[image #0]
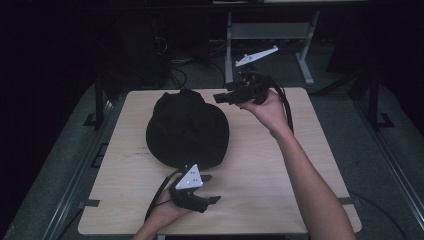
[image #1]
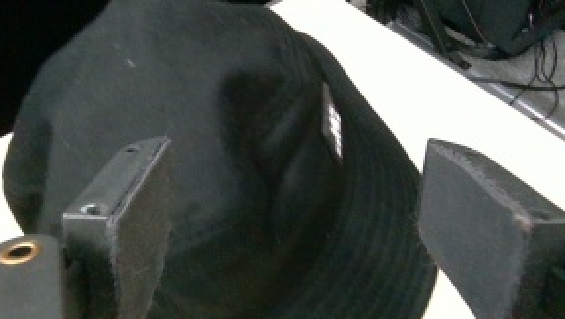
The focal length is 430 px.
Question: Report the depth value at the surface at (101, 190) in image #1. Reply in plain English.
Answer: About 2.9 inches.

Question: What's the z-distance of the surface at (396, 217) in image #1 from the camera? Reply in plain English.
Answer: 10.0 inches, roughly.

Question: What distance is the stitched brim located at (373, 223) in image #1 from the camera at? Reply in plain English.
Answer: Looks like 9.6 inches.

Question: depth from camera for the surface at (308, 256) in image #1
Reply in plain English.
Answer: 8.4 inches from the camera.

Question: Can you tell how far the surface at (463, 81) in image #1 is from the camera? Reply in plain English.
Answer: Around 18.7 inches.

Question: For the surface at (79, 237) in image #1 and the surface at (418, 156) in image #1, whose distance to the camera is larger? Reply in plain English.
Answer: The surface at (418, 156) in image #1 is the more distant one.

